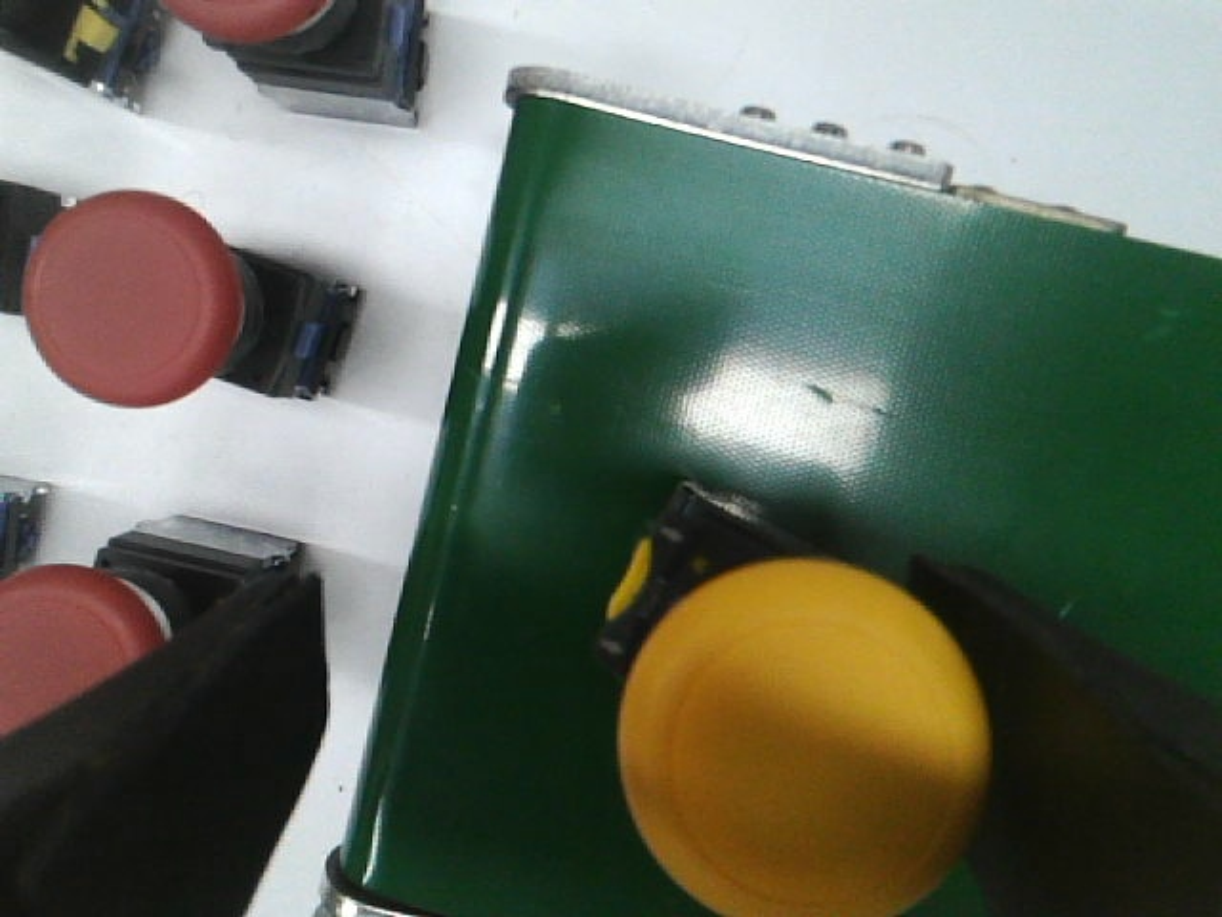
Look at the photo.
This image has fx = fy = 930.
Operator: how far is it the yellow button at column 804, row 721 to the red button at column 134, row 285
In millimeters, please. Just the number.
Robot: 135
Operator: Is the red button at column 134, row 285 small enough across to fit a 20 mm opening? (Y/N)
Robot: N
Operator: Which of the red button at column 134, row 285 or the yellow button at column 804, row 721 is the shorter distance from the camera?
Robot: yellow button
